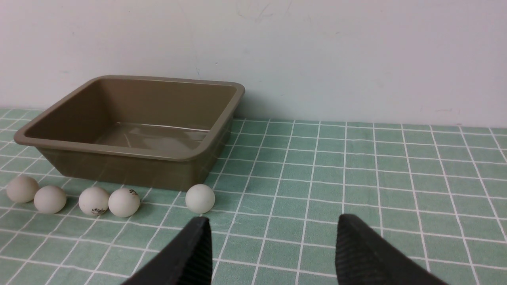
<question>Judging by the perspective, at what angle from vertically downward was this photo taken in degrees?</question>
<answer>56°.</answer>
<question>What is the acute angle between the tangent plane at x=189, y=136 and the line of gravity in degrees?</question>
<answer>90°.</answer>
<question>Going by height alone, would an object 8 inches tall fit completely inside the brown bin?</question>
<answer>No.</answer>
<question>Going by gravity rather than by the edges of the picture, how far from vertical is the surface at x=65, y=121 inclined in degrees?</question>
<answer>7°.</answer>
